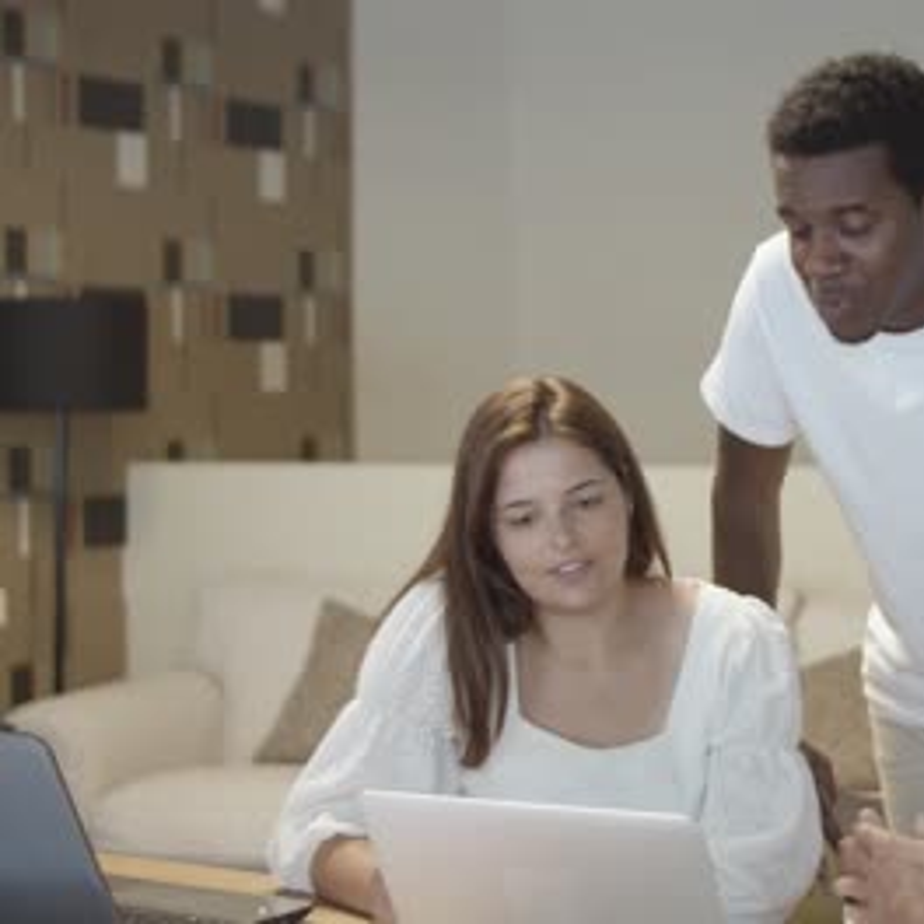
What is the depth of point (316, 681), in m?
5.110
